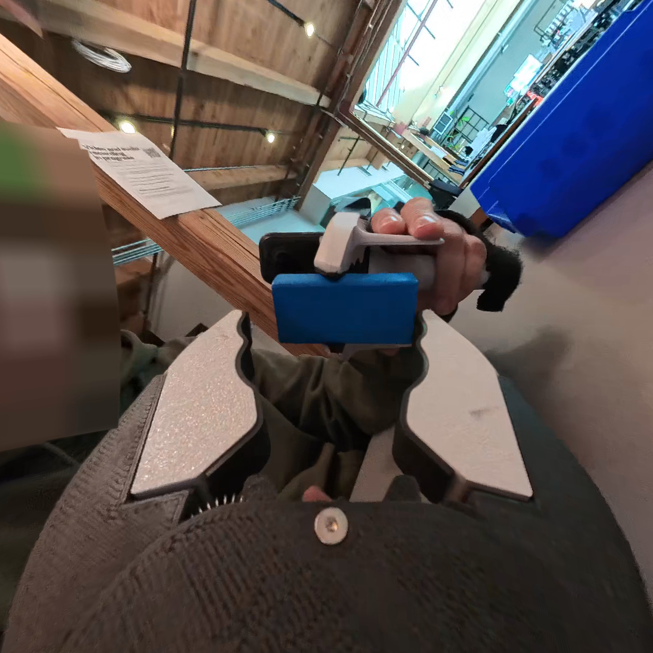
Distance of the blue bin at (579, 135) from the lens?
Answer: Around 26.5 centimetres
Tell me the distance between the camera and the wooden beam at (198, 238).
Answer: Around 96.1 centimetres
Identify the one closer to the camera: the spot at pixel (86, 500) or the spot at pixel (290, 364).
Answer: The spot at pixel (86, 500)
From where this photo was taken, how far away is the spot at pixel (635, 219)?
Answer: Around 22.8 centimetres
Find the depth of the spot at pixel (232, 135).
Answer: Around 379.5 centimetres
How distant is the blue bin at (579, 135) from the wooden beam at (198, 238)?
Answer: Around 97.1 centimetres
